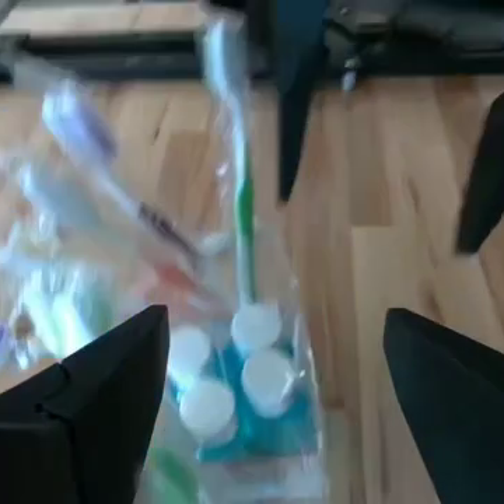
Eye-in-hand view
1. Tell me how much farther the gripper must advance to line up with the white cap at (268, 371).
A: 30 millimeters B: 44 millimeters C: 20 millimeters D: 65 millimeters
D
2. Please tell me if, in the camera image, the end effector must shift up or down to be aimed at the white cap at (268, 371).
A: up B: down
B
